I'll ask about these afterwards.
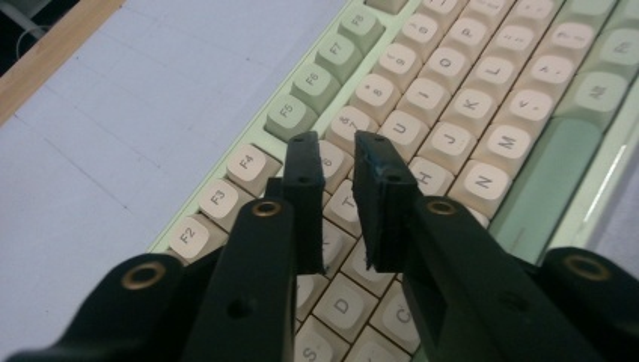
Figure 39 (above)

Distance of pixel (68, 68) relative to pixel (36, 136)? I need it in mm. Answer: 86
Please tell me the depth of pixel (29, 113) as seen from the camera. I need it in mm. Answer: 220
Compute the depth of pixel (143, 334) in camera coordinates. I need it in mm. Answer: 47
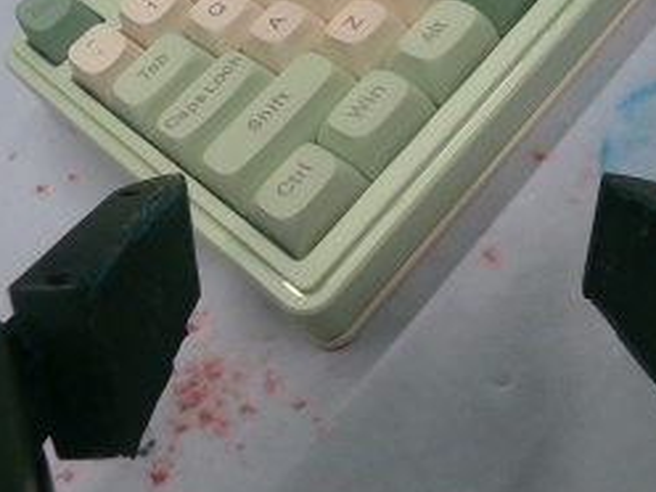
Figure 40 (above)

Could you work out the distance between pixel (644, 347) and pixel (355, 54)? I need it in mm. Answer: 79
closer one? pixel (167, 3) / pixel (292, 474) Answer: pixel (292, 474)
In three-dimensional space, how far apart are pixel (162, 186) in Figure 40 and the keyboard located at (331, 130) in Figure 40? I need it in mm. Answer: 37
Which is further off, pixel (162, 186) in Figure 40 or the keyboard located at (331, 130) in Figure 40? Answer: keyboard located at (331, 130) in Figure 40
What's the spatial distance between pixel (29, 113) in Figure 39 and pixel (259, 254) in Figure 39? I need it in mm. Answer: 251
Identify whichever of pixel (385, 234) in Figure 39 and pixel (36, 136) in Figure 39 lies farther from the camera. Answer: pixel (36, 136) in Figure 39
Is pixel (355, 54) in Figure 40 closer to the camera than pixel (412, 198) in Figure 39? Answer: nope
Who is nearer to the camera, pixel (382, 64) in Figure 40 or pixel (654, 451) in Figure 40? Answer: pixel (654, 451) in Figure 40
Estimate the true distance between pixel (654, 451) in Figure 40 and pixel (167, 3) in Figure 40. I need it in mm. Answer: 140
